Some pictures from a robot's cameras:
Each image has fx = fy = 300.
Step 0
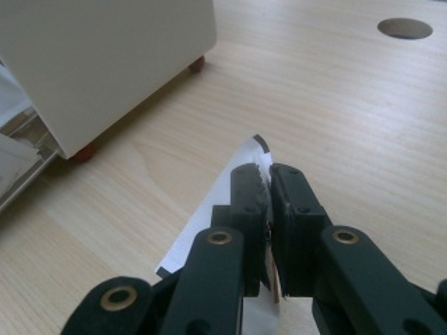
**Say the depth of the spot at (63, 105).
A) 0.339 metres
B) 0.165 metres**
B

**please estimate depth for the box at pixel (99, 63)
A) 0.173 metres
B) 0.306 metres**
A

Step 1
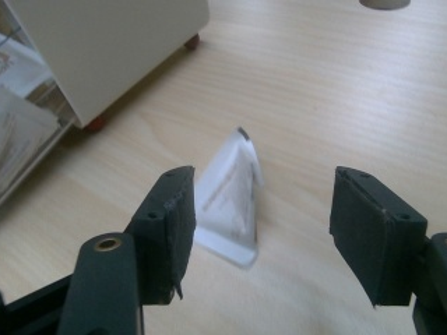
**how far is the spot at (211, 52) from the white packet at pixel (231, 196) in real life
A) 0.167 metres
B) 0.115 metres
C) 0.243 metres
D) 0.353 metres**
A

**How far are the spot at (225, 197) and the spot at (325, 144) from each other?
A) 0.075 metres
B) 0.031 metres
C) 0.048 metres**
A

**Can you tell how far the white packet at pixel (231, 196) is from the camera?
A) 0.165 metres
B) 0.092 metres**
A

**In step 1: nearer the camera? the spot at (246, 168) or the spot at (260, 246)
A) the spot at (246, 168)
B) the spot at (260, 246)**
B

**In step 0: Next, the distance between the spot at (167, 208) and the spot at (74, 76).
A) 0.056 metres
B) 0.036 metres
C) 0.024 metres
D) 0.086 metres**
D

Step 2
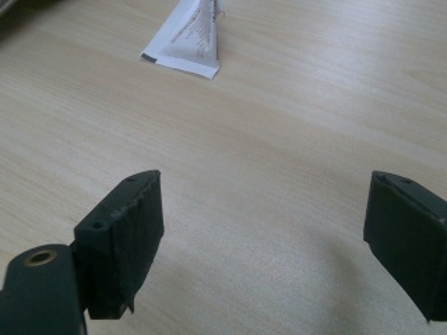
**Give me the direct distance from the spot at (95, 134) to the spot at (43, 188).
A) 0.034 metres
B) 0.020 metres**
A

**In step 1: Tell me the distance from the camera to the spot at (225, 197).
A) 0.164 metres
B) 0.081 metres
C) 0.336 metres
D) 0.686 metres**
A

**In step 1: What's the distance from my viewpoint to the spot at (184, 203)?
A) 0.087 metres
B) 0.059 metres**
A

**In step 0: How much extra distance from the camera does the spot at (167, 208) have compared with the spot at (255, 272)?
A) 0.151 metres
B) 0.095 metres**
B

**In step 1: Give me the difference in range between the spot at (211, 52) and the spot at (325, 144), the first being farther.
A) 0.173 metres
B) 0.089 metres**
B

